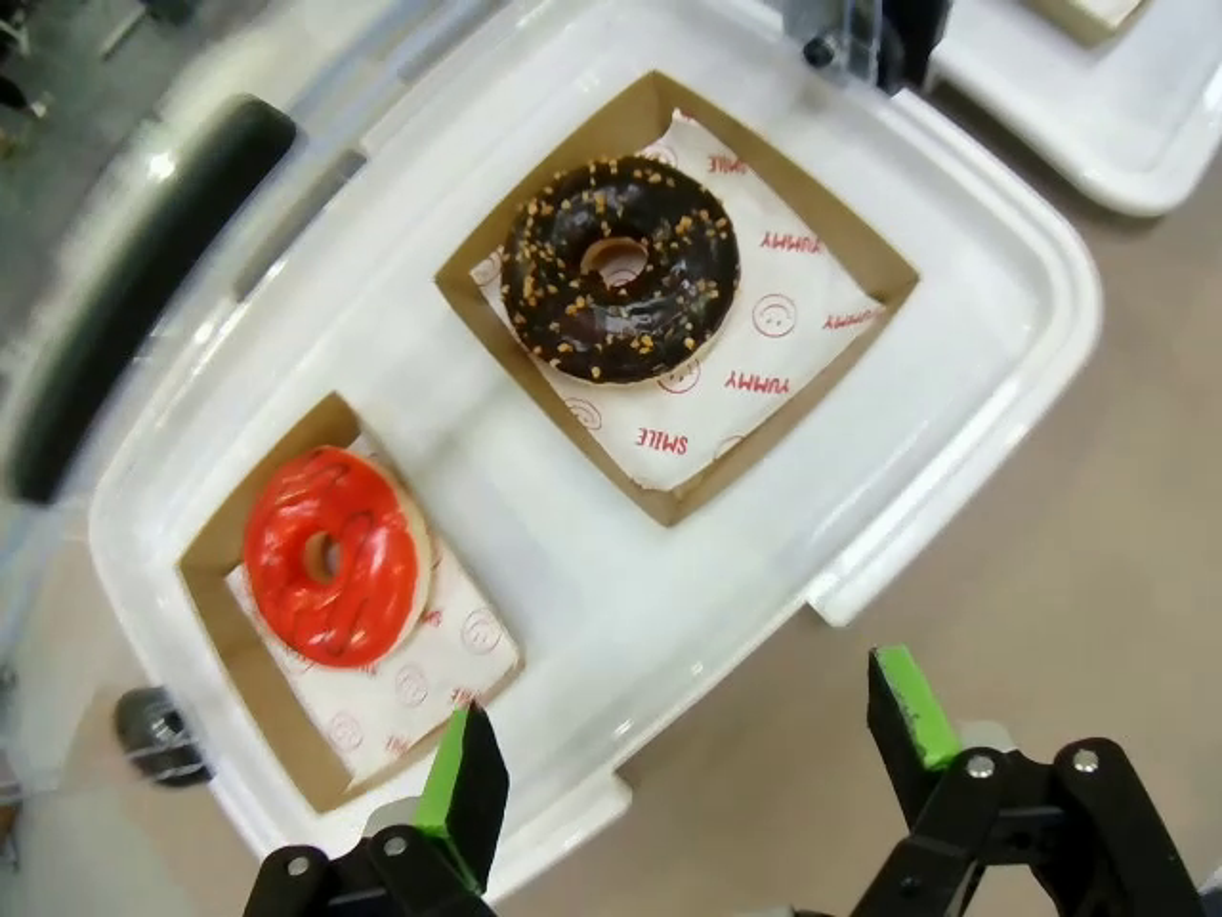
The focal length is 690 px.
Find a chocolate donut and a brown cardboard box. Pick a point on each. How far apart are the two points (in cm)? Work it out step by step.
Chocolate donut: at (604, 333), depth ~ 24.5 cm
Brown cardboard box: at (634, 119), depth ~ 26.3 cm
Gap in the image plane ~ 9.7 cm
Depth gap = 26.3 - 24.5 = 1.8 cm
Total distance = sqrt(gap in the image plane**2 + depth gap**2) = sqrt(9.7**2 + 1.8**2) = 9.9 cm
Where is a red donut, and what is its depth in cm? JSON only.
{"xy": [337, 554], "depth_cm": 27.0}
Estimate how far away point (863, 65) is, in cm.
22.5
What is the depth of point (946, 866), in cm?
6.4
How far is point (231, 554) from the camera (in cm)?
29.6
